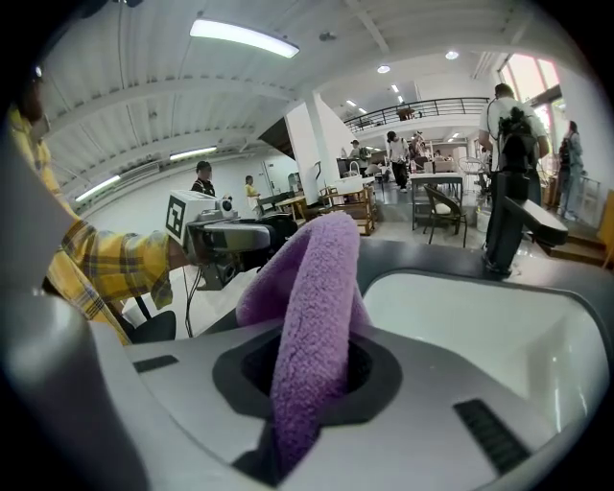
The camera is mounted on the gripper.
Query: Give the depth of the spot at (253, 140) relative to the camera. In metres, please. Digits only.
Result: 3.6
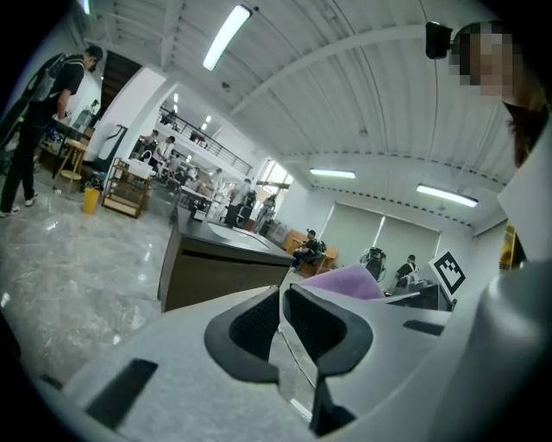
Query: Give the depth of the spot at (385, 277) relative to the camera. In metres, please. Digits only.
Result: 2.9
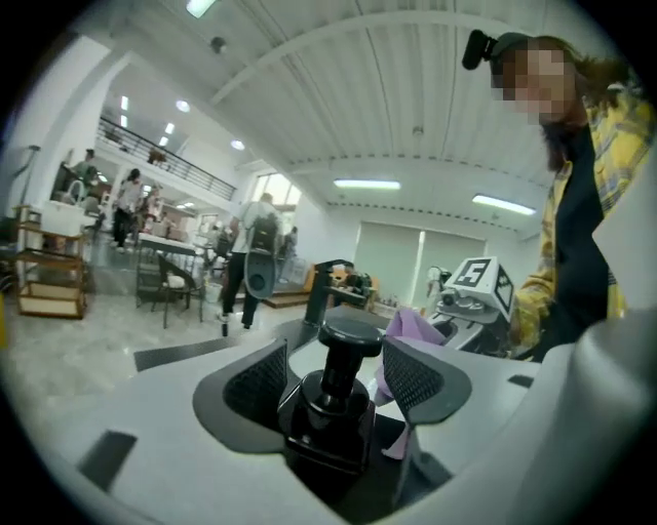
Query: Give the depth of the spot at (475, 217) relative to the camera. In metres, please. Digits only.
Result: 2.9
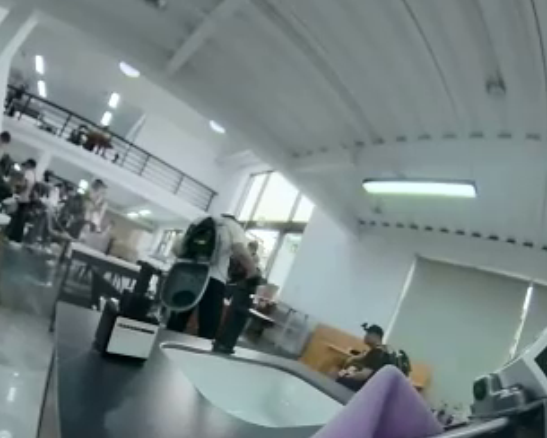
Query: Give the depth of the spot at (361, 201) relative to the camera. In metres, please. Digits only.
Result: 4.4
